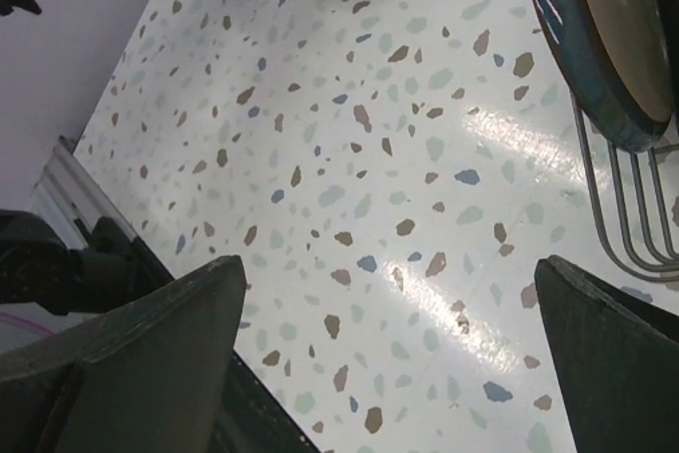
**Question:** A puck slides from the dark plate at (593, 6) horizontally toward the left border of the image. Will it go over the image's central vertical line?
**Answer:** Yes.

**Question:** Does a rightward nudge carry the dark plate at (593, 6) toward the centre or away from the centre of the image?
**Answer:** Away from the centre.

